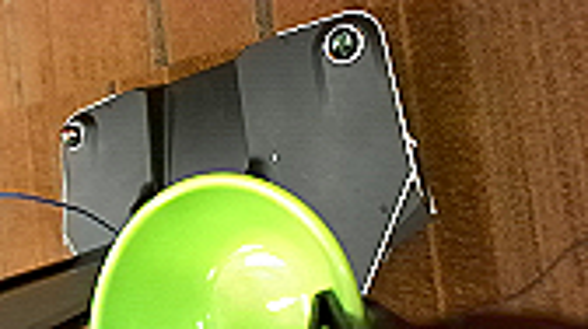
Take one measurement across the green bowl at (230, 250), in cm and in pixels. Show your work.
Actual size ≈ 10.1 cm
Edge pixels: (110, 250), (341, 250)
Size in the image = 341 − 110 = 231 px
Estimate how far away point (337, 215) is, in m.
0.43
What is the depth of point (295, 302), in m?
0.16
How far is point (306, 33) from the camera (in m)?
0.47
